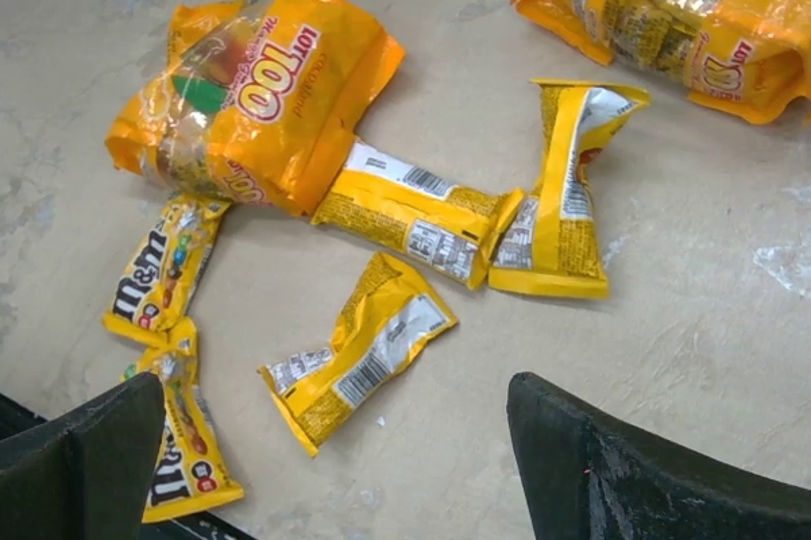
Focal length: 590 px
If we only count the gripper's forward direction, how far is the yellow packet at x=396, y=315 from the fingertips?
about 13.5 centimeters
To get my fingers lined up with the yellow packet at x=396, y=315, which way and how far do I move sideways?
right 3.3 centimeters
